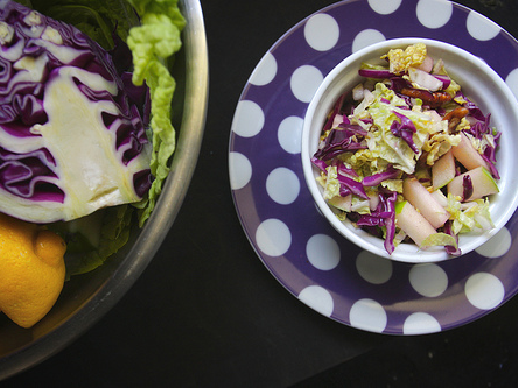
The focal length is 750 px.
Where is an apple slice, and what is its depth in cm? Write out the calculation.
Location: (477, 182)
Edges: (448, 187), (495, 182)
Apparent size = √((495 − 448)² + (187 − 182)²) = 47 px
Physical size ≈ 2.8 cm
Distance = focal length × physical size / apparent size = 750 × 2.8 / 47 = 44.7 cm
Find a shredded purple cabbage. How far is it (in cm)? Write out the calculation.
Location: (383, 218)
Edges: (383, 191), (385, 249)
Apparent size = √((385 − 383)² + (249 − 191)²) = 58 px
Physical size ≈ 3.5 cm
Distance = focal length × physical size / apparent size = 750 × 3.5 / 58 = 45.3 cm
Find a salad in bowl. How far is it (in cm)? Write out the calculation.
Location: (414, 150)
Edges: (316, 94), (515, 206)
Apparent size = √((515 − 316)² + (206 − 94)²) = 228 px
Physical size ≈ 13.7 cm
Distance = focal length × physical size / apparent size = 750 × 13.7 / 228 = 45.1 cm
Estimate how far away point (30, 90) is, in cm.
38.8
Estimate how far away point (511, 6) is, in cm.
51.2
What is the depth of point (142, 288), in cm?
50.3
